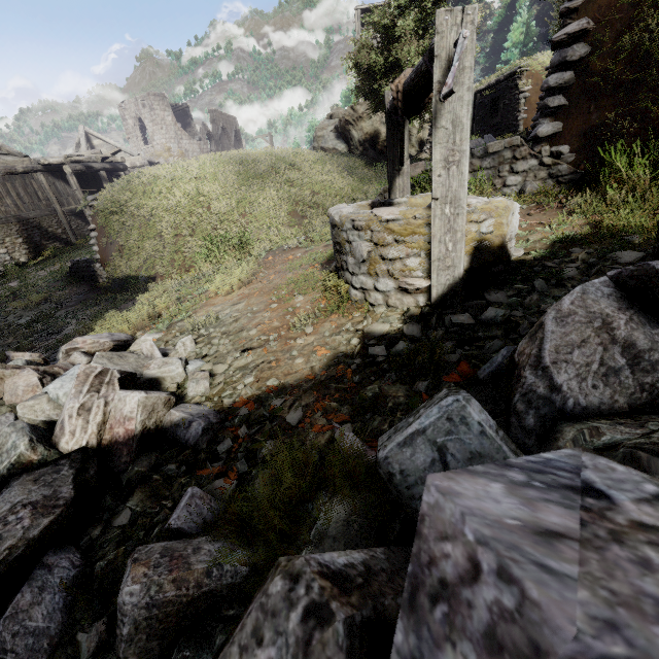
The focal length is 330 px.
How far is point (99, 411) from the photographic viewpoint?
238 centimetres

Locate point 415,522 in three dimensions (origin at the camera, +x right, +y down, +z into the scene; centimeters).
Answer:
(31, 70, 119)

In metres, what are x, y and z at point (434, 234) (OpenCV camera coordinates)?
(0.89, -0.81, 2.80)

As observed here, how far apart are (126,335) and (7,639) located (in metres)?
4.11

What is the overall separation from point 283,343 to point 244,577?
2.14 metres

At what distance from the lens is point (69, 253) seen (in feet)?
59.1

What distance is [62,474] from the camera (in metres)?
2.12

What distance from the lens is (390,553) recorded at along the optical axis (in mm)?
1080

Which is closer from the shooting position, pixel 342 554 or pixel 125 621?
pixel 342 554

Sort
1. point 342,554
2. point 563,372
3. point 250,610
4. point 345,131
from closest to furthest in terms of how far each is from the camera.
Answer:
1. point 250,610
2. point 342,554
3. point 563,372
4. point 345,131

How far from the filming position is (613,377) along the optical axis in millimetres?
1383

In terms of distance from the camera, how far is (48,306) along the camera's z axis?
37.0 ft

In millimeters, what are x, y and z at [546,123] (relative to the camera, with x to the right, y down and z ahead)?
(3130, -2981, 4758)

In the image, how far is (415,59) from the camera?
13.2 metres

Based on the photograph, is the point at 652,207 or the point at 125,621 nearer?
the point at 125,621

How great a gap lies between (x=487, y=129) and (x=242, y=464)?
21.1 meters

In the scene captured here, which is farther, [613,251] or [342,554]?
[613,251]

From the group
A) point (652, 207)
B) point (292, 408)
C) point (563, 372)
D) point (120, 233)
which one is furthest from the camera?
point (120, 233)

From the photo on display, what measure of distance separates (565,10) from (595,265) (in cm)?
400

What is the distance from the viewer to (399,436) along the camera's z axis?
125cm

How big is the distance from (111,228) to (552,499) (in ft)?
46.0

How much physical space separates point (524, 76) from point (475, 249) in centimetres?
1736

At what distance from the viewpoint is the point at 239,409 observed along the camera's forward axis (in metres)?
2.61
